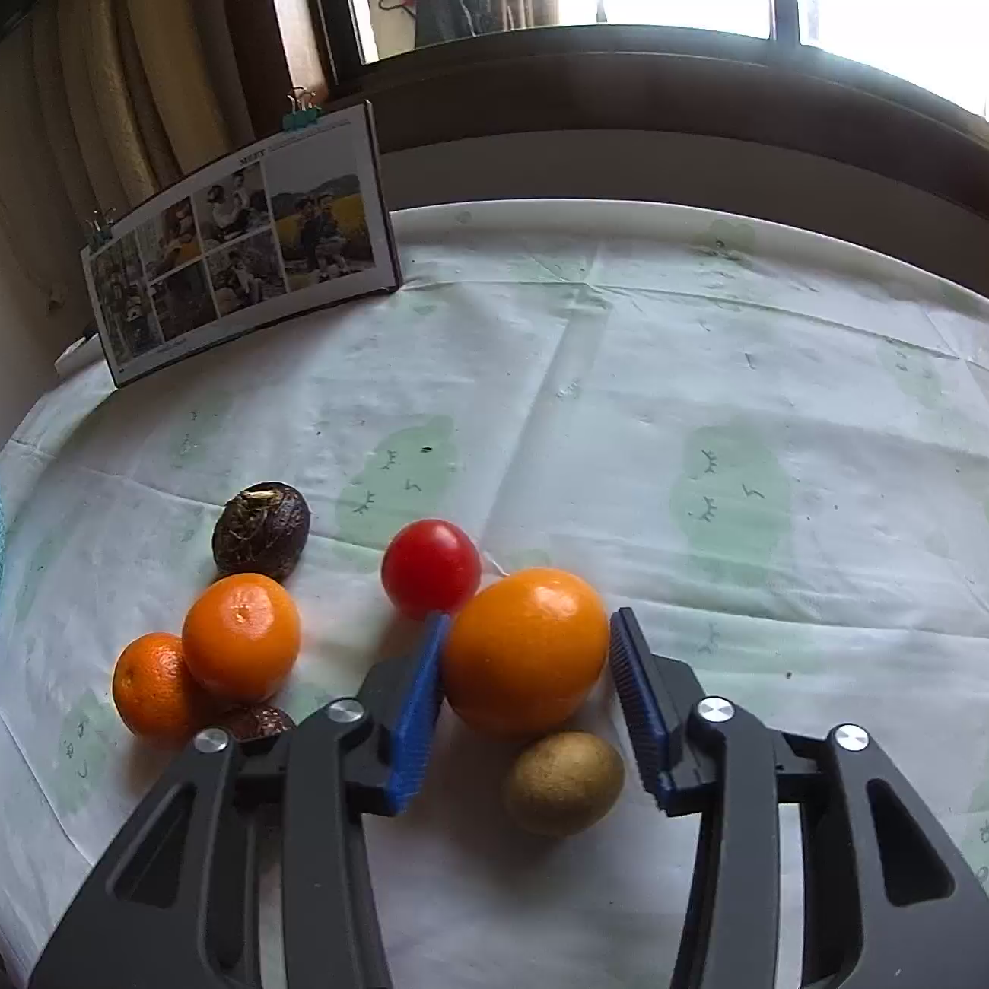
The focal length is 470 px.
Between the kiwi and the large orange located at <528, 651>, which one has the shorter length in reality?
the kiwi
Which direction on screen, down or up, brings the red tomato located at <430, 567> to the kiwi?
down
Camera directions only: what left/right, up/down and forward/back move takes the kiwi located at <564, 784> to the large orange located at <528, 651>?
0.008 m to the left, then 0.028 m up, then 0.008 m forward
